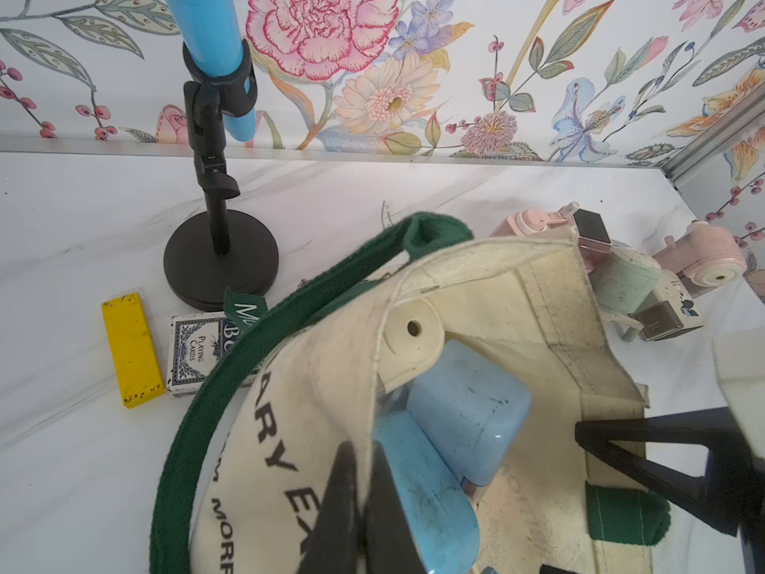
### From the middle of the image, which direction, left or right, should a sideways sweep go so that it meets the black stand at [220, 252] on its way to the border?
left

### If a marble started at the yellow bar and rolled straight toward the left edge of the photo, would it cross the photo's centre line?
no

